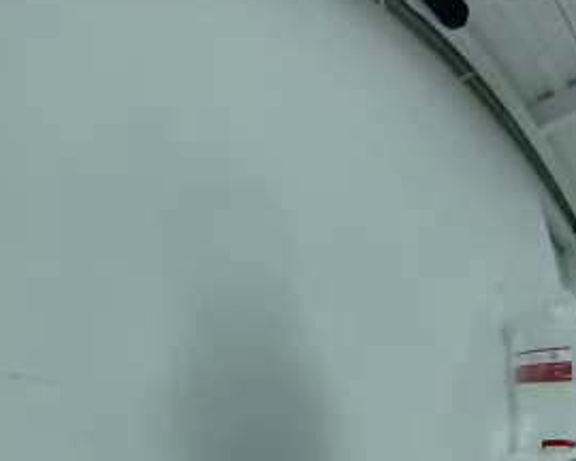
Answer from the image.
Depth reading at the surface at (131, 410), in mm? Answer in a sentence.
From the look of it, the surface at (131, 410) is 289 millimetres from the camera.
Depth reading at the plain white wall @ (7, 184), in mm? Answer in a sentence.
From the look of it, the plain white wall @ (7, 184) is 322 millimetres from the camera.
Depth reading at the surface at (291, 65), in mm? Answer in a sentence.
From the look of it, the surface at (291, 65) is 747 millimetres from the camera.
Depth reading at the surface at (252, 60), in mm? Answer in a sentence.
From the look of it, the surface at (252, 60) is 674 millimetres from the camera.
